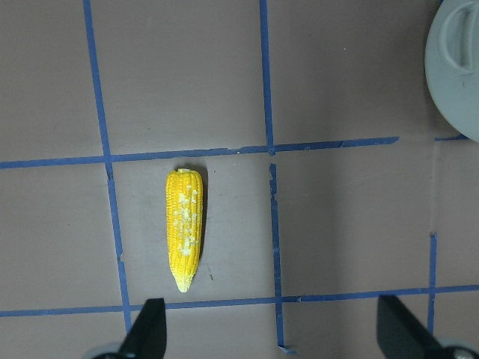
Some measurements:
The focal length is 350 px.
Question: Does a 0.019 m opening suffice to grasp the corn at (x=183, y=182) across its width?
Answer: no

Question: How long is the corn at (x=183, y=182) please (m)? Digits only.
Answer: 0.183

